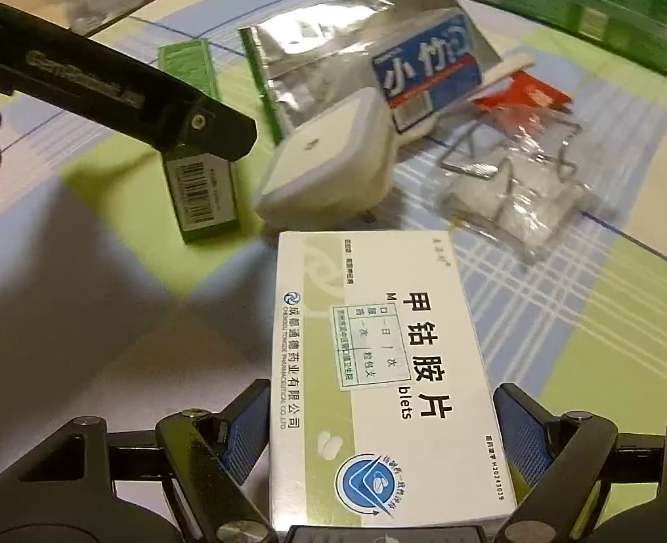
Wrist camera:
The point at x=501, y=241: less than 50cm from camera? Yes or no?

yes

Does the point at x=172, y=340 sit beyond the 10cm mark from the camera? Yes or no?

yes

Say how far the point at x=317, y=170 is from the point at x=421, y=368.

About 9.8cm.

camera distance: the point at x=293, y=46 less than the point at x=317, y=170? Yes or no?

no

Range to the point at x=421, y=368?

The depth is 13.7cm.

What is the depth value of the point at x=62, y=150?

It's 29.1cm away.

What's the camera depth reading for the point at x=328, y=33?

The depth is 26.8cm.

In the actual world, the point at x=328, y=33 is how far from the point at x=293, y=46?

approx 2.2cm

